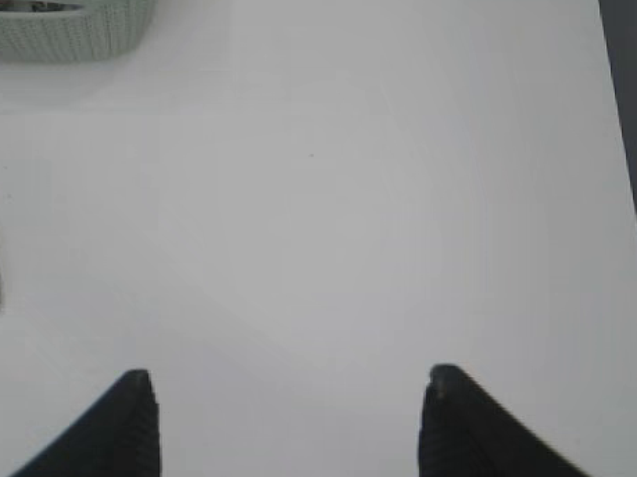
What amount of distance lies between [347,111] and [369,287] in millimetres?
119

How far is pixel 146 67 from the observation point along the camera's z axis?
17.07 inches

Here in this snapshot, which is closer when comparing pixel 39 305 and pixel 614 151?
pixel 39 305

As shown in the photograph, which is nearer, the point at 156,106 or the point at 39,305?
the point at 39,305

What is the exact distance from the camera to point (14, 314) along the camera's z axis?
0.384 metres

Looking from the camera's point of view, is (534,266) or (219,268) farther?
(534,266)

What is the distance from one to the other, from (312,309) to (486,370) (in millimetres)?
116

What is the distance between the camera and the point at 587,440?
1.430 ft

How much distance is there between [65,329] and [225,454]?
0.116 m

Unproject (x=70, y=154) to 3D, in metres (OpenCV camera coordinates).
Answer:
(-0.151, -0.051, 0.411)

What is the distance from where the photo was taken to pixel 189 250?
16.24 inches

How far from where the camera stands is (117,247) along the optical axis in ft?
1.326

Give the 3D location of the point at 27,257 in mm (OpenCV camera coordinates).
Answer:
(-170, 11, 393)

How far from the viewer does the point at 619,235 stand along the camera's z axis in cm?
47.3

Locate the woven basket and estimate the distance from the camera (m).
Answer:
(42, 24), 0.356 m

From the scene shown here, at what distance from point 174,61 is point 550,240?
274 mm

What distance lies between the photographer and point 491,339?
0.438 metres

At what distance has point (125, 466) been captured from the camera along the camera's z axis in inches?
3.75
